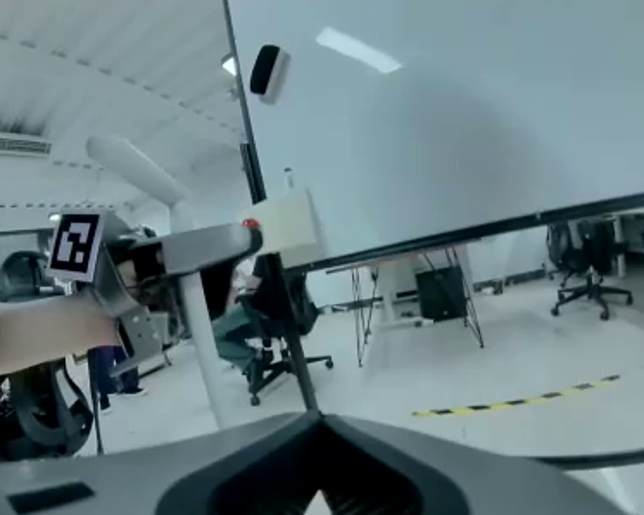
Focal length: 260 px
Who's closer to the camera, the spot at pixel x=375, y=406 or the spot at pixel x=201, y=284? spot at pixel x=201, y=284
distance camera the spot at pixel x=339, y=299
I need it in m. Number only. 3.56
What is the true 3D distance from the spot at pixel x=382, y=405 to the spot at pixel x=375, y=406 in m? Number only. 0.04
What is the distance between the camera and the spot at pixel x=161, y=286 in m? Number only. 0.21
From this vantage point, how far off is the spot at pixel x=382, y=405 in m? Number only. 1.25
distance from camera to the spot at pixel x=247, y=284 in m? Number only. 1.61
